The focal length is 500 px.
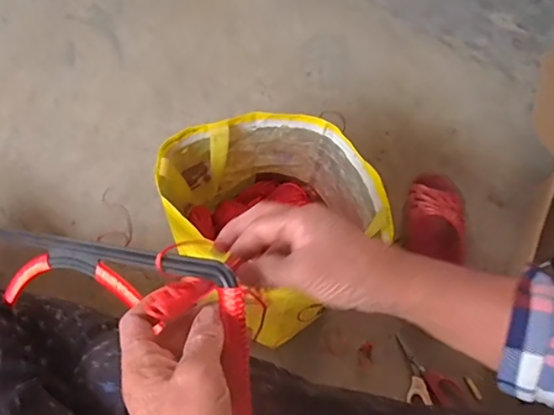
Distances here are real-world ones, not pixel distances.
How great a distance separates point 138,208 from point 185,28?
0.378m

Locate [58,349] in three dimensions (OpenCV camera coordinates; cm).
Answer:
(-23.1, 15.1, 52.1)

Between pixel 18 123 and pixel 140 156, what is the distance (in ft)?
0.781

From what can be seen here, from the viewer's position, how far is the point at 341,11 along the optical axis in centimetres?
98.9

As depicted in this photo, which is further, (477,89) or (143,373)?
(477,89)

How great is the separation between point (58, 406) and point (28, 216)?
1.452 ft

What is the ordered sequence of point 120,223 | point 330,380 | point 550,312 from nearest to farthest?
point 550,312
point 330,380
point 120,223

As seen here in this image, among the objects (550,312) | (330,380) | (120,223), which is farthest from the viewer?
(120,223)

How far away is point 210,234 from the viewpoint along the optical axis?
0.739m

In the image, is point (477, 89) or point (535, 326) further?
point (477, 89)

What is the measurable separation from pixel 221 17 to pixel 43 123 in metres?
0.387

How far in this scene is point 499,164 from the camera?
34.17 inches

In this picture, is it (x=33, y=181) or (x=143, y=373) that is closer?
(x=143, y=373)

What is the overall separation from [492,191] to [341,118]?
28.0 cm

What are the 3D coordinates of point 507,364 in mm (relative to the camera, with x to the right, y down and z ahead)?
(162, 111, 363)

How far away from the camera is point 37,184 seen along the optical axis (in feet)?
2.692

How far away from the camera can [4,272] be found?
77.5 centimetres

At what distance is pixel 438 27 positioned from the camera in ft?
3.252

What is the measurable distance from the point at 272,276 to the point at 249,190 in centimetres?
40.8

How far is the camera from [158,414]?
287mm

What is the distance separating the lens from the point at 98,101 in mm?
901

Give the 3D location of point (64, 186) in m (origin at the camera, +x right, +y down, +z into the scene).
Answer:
(-0.355, -0.036, 0.823)

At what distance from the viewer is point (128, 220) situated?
815 mm
